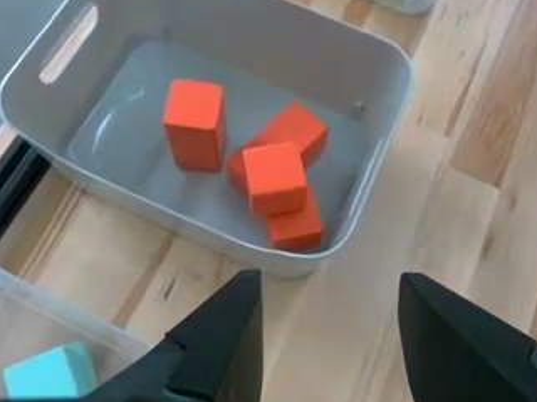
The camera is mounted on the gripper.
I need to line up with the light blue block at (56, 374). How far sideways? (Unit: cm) Left by 12.5cm.
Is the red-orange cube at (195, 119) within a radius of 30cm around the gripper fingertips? Yes.
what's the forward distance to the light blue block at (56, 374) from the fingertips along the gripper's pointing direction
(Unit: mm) 117mm.
